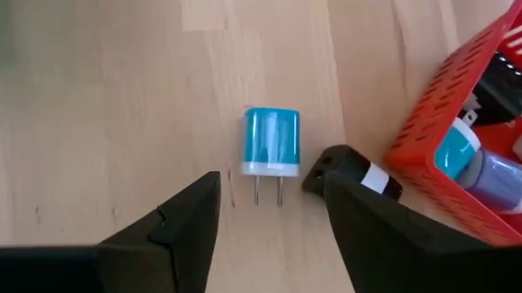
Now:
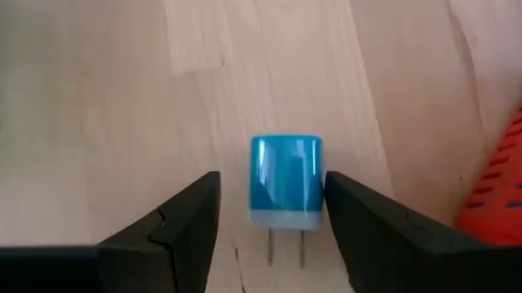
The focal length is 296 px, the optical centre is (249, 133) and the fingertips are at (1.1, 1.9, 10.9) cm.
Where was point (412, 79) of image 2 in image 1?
[364, 56]
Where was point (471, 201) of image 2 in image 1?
[394, 144]
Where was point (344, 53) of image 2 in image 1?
[318, 31]
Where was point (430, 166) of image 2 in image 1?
[371, 121]
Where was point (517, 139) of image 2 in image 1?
[425, 103]
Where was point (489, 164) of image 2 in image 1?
[408, 120]
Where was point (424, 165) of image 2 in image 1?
[367, 120]
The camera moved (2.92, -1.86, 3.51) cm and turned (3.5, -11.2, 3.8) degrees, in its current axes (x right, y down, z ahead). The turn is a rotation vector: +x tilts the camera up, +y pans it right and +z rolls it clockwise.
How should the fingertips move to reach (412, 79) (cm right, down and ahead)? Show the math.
Match in image 1: (364, 56)
Lens distortion: small
Corrected for the turn = (364, 56) rotated by (-3.5, 11.2, -3.8) degrees = (429, 58)
Parallax in y = 58 - 79 = -21 px
Pixels from centre = 58 - 133 = -75 px
Depth = (focal length × move down - pixels from centre × move ahead) / parallax = (296 × (-1.86) - (-75) × 3.51) / (-21) = (-550.56 - (-263.25)) / (-21) = -287.31 / (-21) = 13.7 cm
Right of the camera = (x - centre x) × depth / focal length = (412 - 249) × 13.7 / 296 = 7.5 cm
Down from the camera = (y - centre y) × depth / focal length = (79 - 133) × 13.7 / 296 = -2.5 cm
From the fingertips = (right, down, depth) - fingertips = (7.5, -2.5, 13.7) - (1.1, 1.9, 10.9) = (6.4, -4.4, 2.8) cm
Would closing now pinch that exact spot? no
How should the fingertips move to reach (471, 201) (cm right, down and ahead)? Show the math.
Match in image 1: (394, 144)
Lens distortion: small
Corrected for the turn = (394, 144) rotated by (-3.5, 11.2, -3.8) degrees = (476, 152)
Parallax in y = 152 - 201 = -49 px
Pixels from centre = 152 - 133 = 19 px
Depth = (focal length × move down - pixels from centre × move ahead) / parallax = (296 × (-1.86) - 19 × 3.51) / (-49) = (-550.56 - 66.69) / (-49) = -617.25 / (-49) = 12.6 cm
Right of the camera ≈ 9.6 cm
Down from the camera ≈ 2.9 cm
From the fingertips = (right, down, depth) - fingertips = (9.6, 2.9, 12.6) - (1.1, 1.9, 10.9) = (8.5, 1.0, 1.7) cm
Would closing now pinch that exact spot? no
